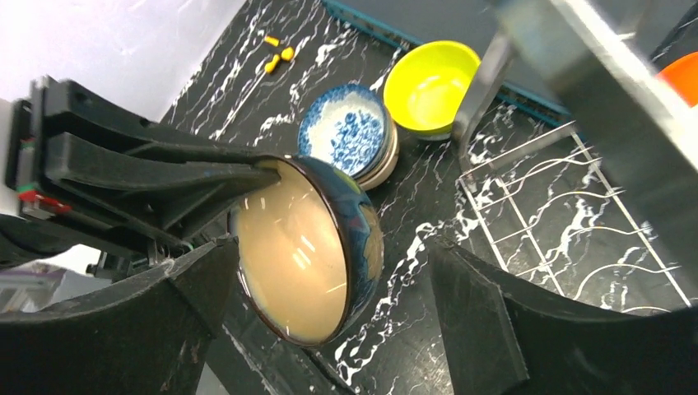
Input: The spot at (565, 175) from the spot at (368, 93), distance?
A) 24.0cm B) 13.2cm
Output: A) 24.0cm
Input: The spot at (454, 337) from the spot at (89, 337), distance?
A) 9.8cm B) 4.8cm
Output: A) 9.8cm
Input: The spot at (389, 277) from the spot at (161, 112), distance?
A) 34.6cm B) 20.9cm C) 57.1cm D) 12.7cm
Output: C) 57.1cm
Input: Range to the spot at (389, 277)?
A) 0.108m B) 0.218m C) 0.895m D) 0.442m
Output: D) 0.442m
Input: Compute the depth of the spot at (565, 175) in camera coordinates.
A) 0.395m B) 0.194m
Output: A) 0.395m
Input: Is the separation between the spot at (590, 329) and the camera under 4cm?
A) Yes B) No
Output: B) No
